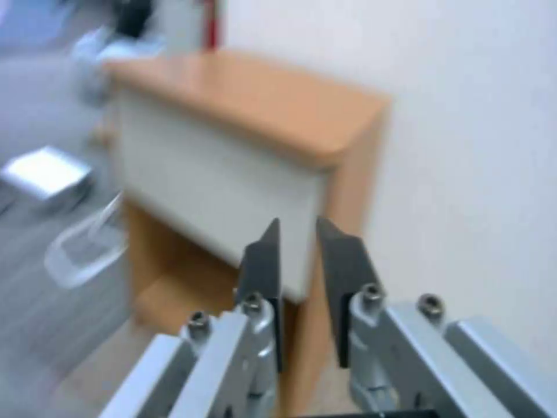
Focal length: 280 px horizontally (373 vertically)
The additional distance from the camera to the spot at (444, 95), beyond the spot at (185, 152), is 15 cm.
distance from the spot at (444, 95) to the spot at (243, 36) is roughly 45 cm
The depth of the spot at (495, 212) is 58 cm.
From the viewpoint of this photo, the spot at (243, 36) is 66 cm away.
